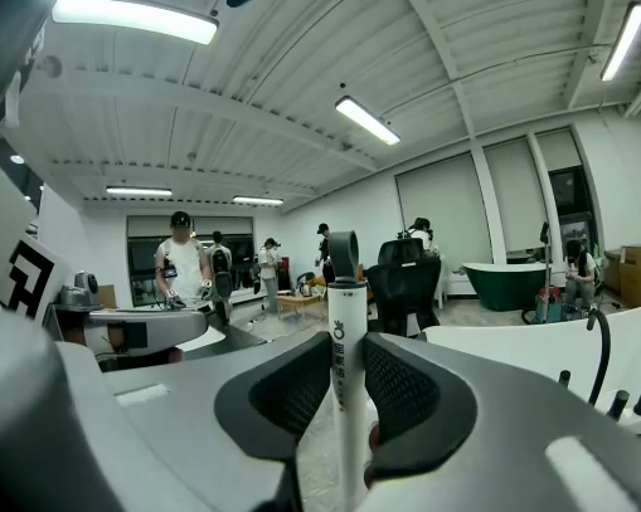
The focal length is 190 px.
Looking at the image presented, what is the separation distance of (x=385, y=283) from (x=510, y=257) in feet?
8.944

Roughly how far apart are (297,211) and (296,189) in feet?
4.082

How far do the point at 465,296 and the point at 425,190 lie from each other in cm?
204.1

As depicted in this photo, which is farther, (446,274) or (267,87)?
(446,274)

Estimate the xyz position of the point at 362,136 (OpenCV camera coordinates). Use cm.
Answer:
(59.4, -182.3, 251.2)

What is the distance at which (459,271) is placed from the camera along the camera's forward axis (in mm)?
2772

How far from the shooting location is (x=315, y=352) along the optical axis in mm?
95

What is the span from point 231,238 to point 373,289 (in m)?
4.809

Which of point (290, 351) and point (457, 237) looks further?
point (457, 237)

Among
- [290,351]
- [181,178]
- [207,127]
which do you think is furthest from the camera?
[181,178]

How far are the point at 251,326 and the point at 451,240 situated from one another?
12.470ft

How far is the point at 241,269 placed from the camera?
17.344 ft

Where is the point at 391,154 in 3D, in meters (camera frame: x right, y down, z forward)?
(1.294, -1.921, 3.100)

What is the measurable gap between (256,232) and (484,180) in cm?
541.9

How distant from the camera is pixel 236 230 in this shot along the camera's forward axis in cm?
513.7

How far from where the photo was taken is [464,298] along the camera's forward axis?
2667mm

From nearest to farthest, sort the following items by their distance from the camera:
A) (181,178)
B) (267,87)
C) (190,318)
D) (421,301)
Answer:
1. (190,318)
2. (421,301)
3. (267,87)
4. (181,178)

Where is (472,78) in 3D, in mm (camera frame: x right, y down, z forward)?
(1630, -1969, 1158)

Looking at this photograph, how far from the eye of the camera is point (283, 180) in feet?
12.995

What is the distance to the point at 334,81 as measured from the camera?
4.812ft

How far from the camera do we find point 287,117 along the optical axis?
2.000 m

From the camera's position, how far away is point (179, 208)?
4.182 metres

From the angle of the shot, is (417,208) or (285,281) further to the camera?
(285,281)
